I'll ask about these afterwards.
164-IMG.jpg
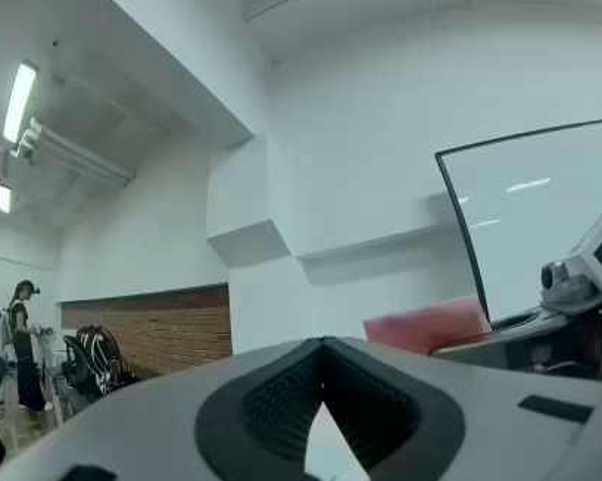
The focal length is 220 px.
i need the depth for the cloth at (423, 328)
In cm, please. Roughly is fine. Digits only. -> 15
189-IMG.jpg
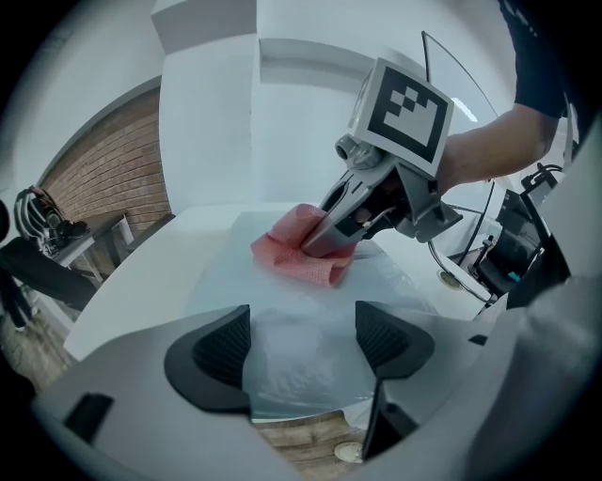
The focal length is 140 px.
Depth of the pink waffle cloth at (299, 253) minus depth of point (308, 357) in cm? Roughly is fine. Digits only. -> 8
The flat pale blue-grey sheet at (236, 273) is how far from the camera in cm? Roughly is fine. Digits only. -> 14
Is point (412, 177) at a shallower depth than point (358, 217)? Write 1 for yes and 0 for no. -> 1
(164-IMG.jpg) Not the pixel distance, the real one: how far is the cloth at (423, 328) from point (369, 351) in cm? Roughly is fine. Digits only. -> 9
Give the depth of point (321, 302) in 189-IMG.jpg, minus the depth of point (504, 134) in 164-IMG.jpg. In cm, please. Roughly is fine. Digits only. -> -64
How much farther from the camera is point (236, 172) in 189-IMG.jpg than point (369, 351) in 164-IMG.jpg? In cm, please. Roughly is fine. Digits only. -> 41
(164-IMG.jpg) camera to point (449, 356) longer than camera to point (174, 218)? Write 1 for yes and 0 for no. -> 0
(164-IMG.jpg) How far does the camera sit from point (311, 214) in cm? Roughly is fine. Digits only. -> 109
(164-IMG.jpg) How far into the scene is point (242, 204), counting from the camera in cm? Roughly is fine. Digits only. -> 106
